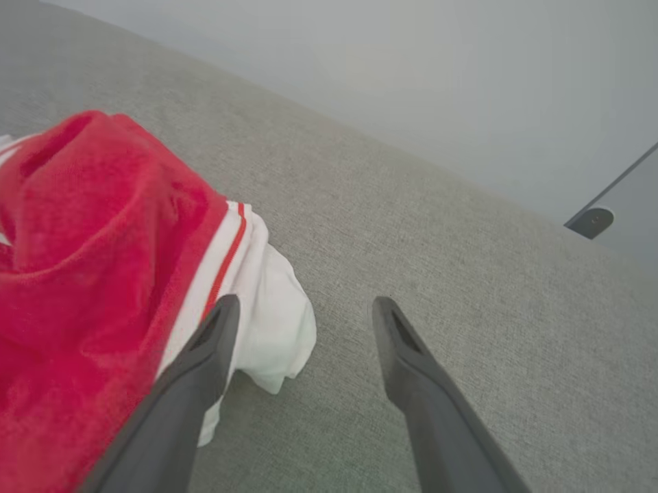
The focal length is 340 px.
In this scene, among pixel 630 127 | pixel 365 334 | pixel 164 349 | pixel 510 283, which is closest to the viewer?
pixel 164 349

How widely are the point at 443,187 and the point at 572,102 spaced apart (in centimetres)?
26.4

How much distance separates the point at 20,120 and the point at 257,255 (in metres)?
0.239

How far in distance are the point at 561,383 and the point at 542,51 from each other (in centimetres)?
38.0

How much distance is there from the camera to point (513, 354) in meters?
0.208

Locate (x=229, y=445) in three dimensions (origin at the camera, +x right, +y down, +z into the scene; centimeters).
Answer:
(-4.4, 8.9, 14.7)

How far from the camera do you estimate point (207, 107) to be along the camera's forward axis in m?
0.291

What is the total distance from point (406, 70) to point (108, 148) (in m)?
0.443

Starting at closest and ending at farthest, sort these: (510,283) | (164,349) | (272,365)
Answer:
(164,349)
(272,365)
(510,283)

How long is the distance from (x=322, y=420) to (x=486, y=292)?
139 mm

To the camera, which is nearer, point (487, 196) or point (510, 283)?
point (510, 283)

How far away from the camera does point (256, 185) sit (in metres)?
0.239

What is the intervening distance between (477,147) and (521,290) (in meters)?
0.330

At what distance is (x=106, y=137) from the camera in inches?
5.09

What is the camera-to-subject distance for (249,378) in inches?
6.43

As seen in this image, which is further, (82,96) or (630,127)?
(630,127)

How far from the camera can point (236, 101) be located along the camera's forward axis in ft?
1.011

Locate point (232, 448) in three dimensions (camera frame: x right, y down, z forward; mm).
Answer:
(-43, 90, 147)

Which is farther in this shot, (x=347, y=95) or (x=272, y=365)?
(x=347, y=95)

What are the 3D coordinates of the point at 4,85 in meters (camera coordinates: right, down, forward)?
(-0.278, -0.139, 0.255)

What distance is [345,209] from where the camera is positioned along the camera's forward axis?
0.247 metres

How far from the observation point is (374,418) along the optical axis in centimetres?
16.7

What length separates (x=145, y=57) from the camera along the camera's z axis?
329mm
